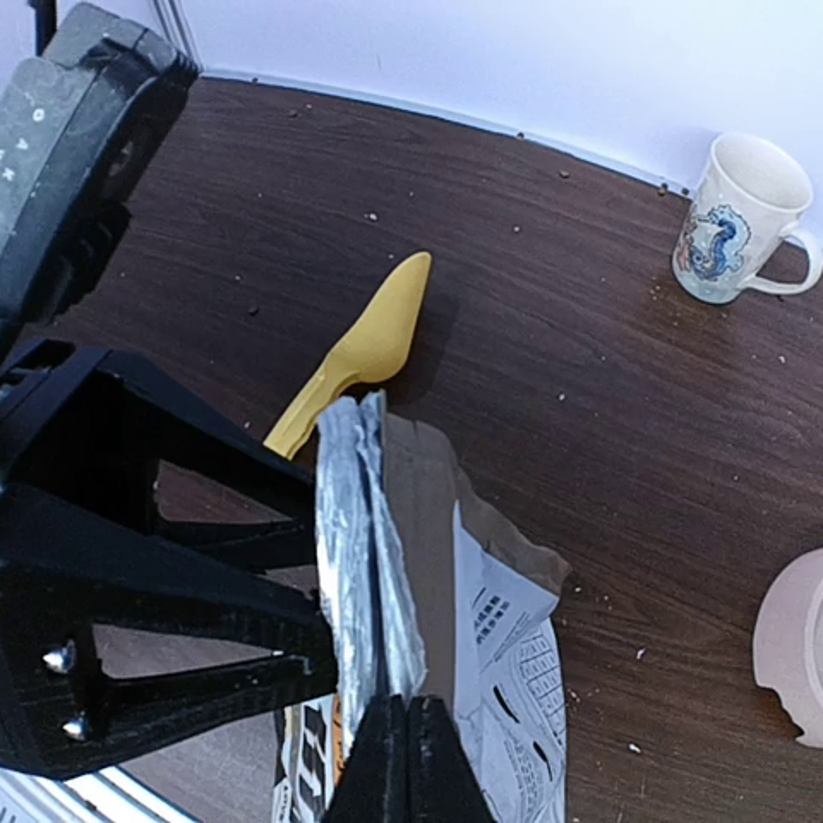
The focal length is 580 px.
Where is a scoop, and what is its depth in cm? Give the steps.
Pixel: (372, 352)
Edges: (338, 342), (387, 380)
Size in pixels = √((387 − 338)² + (380 − 342)²) = 62 px
True size ≈ 4.8 cm
Distance = focal length × true size / size in pixels = 580 × 4.8 / 62 = 44.9 cm
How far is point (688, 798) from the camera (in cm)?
31.2
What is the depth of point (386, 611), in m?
0.099
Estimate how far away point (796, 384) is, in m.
0.444
